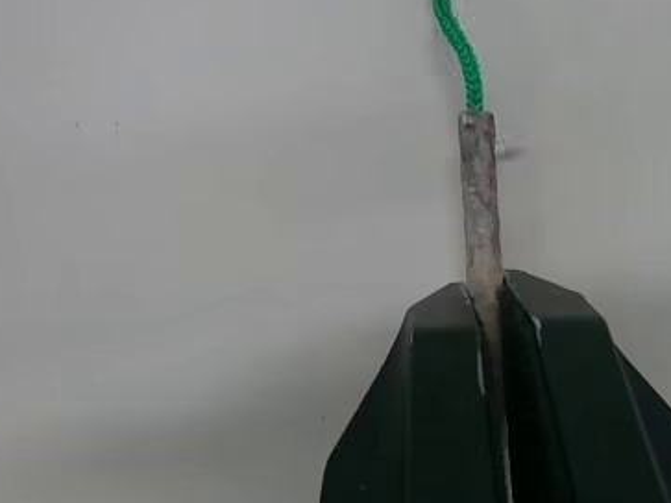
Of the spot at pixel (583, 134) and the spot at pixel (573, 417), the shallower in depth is the spot at pixel (573, 417).
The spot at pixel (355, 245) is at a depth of 10.7 cm.
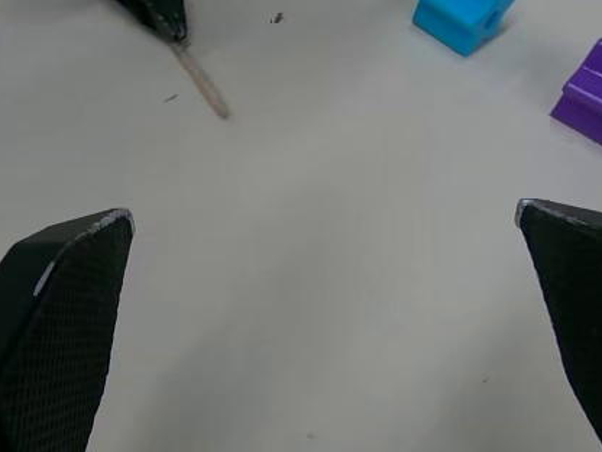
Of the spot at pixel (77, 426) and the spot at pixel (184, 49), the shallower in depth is the spot at pixel (77, 426).
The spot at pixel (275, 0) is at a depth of 24.4 cm.
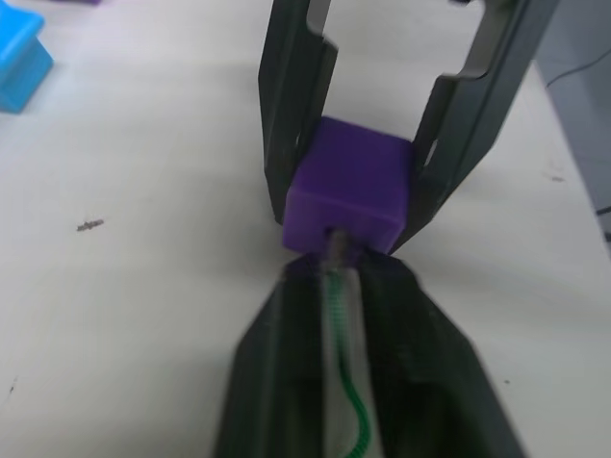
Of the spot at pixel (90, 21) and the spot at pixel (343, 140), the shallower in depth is the spot at pixel (343, 140).
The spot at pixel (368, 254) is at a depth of 9.0 cm.
